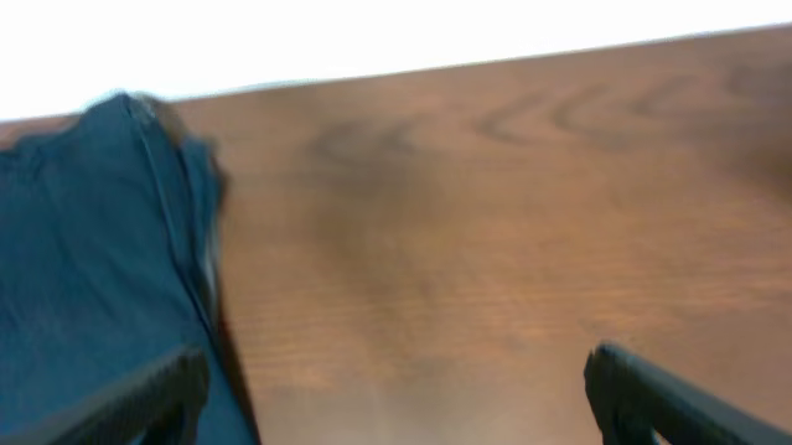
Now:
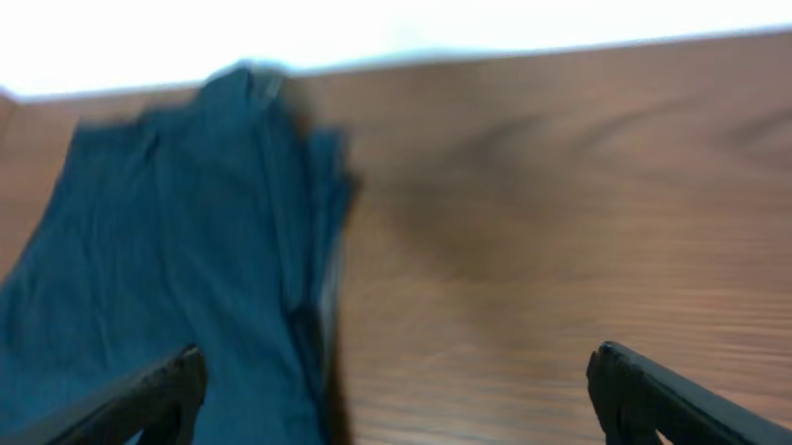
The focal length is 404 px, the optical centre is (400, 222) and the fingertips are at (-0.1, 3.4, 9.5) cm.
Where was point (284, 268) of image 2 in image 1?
[172, 236]
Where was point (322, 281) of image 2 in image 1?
[204, 247]
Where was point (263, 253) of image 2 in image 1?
[153, 228]
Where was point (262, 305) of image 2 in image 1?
[156, 265]
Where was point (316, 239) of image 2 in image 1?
[196, 216]
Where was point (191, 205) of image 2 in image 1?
[85, 203]
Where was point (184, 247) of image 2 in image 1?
[81, 235]
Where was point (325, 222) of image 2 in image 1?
[202, 204]
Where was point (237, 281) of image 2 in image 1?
[134, 252]
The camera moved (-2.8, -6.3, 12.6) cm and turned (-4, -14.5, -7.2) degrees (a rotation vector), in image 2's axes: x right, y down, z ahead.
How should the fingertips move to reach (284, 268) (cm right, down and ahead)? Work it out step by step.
Match in image 1: (172, 236)
Lens distortion: small
Corrected for the turn = (172, 236) rotated by (4, 14.5, 7.2) degrees = (293, 188)
Parallax in y = 188 − 268 = -80 px
Pixels from centre = 188 − 222 = -34 px
Depth = (focal length × move down − pixels from centre × move ahead) / parallax = (404 × (-6.3) − (-34) × 12.6) / (-80) = (-2545.2 − (-428.4)) / (-80) = -2116.8 / (-80) = 26.5 cm
Right of the camera = (x − centre x) × depth / focal length = (284 − 400) × 26.5 / 404 = -7.6 cm
Down from the camera = (y − centre y) × depth / focal length = (268 − 222) × 26.5 / 404 = 3.0 cm
From the fingertips = (right, down, depth) − fingertips = (-7.6, 3.0, 26.5) − (-0.1, 3.4, 9.5) = (-7.5, -0.4, 17.0) cm
Between the fingers? no
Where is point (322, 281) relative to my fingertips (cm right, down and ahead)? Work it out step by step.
Match in image 1: (204, 247)
Lens distortion: small
Corrected for the turn = (204, 247) rotated by (4, 14.5, 7.2) degrees = (319, 201)
Parallax in y = 201 − 281 = -80 px
Pixels from centre = 201 − 222 = -21 px
Depth = (focal length × move down − pixels from centre × move ahead) / parallax = (404 × (-6.3) − (-21) × 12.6) / (-80) = (-2545.2 − (-264.6)) / (-80) = -2280.6 / (-80) = 28.5 cm
Right of the camera = (x − centre x) × depth / focal length = (322 − 400) × 28.5 / 404 = -5.5 cm
Down from the camera = (y − centre y) × depth / focal length = (281 − 222) × 28.5 / 404 = 4.2 cm
From the fingertips = (right, down, depth) − fingertips = (-5.5, 4.2, 28.5) − (-0.1, 3.4, 9.5) = (-5.4, 0.8, 19.0) cm
Between the fingers? no
